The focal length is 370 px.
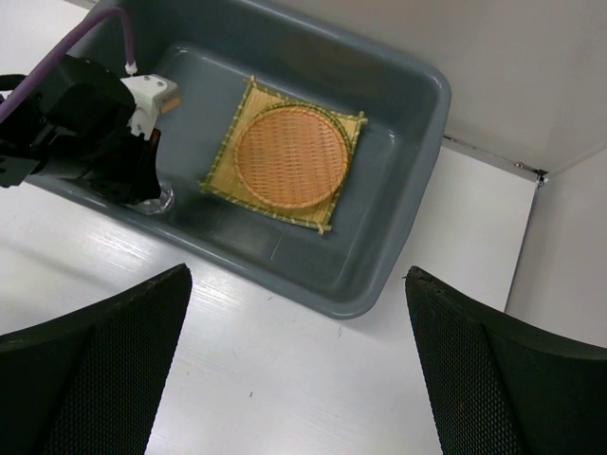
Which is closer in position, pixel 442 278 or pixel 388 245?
pixel 388 245

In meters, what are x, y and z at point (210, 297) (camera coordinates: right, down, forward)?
(-0.156, 0.111, 0.572)

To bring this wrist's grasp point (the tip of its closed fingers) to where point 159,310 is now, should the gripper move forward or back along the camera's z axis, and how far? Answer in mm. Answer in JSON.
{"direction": "back", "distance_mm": 30}

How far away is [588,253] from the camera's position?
49.6 centimetres

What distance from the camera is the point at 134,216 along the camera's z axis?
452 millimetres

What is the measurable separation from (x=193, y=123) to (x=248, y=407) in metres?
0.459

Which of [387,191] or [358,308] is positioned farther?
[387,191]

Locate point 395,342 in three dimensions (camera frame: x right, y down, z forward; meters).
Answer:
(0.127, 0.181, 0.569)

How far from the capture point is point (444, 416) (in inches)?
4.12

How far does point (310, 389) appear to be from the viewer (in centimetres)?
54.7

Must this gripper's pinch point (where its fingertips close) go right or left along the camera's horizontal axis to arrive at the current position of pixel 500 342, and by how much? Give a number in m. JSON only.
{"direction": "right", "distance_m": 0.044}

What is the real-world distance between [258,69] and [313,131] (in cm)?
15.3

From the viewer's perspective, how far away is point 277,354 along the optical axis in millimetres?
557

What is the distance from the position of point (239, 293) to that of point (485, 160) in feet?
1.564

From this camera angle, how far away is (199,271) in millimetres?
580

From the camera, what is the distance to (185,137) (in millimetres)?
622

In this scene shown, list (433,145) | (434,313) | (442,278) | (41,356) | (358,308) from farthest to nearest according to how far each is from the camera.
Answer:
(442,278) > (433,145) > (358,308) > (434,313) > (41,356)

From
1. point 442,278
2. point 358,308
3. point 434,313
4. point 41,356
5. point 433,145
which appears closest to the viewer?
point 41,356

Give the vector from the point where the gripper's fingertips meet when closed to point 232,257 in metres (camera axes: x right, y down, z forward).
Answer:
(-0.089, 0.020, 0.298)

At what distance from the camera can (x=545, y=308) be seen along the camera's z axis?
536mm

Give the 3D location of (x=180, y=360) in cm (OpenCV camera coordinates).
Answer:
(-19.4, 20.1, 54.8)

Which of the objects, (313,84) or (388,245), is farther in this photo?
(313,84)

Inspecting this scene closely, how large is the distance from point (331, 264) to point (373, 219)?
96 mm

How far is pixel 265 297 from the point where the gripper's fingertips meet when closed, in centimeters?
44.1

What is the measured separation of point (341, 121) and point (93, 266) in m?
0.459

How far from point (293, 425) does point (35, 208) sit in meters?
0.526

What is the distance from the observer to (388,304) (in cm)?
58.2
